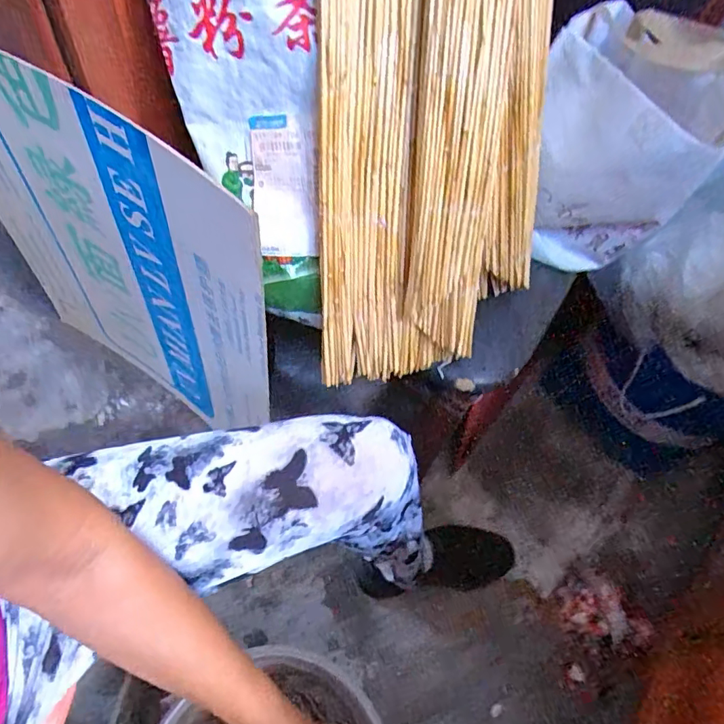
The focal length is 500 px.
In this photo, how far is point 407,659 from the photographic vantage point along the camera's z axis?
760 mm

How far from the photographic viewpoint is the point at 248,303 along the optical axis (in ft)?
1.708

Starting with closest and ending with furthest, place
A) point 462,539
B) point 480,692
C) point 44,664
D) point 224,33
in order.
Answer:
point 44,664 → point 224,33 → point 480,692 → point 462,539

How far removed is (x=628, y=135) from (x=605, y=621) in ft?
2.270

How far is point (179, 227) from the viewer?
529 mm

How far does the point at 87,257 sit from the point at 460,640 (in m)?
0.817

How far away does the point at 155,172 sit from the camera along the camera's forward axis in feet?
1.611

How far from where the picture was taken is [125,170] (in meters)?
0.517

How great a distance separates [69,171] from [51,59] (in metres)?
0.117

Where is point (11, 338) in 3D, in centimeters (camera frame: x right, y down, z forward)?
(-72.1, -4.7, 99.2)

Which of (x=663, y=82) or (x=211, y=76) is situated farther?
(x=663, y=82)

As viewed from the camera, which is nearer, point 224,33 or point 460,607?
point 224,33

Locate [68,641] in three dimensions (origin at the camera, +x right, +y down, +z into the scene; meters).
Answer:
(-0.237, 0.225, 0.387)

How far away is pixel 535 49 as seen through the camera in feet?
1.542

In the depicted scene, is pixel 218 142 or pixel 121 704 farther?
pixel 121 704

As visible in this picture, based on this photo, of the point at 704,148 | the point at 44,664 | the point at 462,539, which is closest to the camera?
the point at 44,664

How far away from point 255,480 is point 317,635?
0.487 m

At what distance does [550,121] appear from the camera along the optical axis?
0.537 meters

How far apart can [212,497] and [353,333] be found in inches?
8.45

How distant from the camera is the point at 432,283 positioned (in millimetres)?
487

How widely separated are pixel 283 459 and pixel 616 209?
1.456ft

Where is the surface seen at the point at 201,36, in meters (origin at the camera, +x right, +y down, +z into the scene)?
(-0.141, -0.284, 0.435)

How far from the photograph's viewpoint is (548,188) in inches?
22.10
